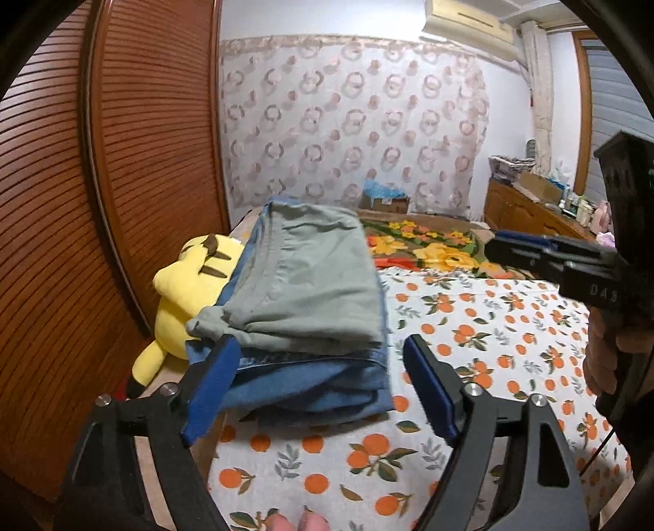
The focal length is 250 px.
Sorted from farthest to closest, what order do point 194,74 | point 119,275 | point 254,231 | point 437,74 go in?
point 437,74 → point 194,74 → point 119,275 → point 254,231

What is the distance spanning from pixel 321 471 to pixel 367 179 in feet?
6.71

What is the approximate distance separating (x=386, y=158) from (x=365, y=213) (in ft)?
2.59

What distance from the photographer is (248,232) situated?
1.08 metres

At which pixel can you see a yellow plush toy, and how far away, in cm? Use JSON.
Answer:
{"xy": [184, 294], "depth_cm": 47.8}

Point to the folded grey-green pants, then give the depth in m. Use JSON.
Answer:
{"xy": [311, 286], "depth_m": 0.233}

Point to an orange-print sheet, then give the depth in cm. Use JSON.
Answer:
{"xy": [470, 327], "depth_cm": 30.5}

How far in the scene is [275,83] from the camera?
155.0cm

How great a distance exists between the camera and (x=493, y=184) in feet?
5.81

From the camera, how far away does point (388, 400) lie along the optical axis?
209 millimetres

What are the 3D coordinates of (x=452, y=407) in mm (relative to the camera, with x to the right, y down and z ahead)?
(42, 43, 65)

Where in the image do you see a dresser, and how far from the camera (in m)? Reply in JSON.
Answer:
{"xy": [531, 208], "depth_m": 1.310}

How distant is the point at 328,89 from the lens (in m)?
1.57

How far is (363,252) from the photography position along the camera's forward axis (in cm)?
27.7

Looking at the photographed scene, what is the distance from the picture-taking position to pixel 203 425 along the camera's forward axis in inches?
2.70

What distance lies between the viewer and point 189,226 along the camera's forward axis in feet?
2.94

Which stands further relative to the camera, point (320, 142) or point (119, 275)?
point (320, 142)

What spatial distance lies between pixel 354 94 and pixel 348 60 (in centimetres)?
30.8

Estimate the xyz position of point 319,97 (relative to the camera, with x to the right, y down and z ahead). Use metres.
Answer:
(-0.014, -1.372, 1.608)

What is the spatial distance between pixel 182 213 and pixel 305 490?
941mm

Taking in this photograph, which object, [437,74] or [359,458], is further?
[437,74]

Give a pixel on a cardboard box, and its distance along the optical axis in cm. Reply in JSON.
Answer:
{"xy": [384, 204], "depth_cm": 178.8}
